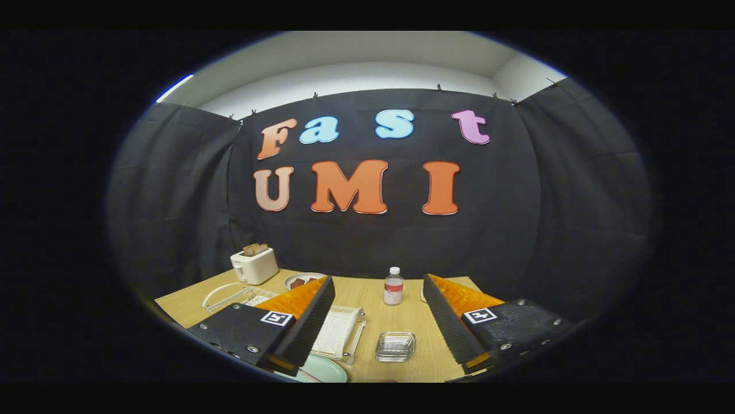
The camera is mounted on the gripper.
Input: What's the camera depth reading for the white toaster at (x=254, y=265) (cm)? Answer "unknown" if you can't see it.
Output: 59.9 cm
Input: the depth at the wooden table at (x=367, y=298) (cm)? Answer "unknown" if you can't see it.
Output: 61.4 cm
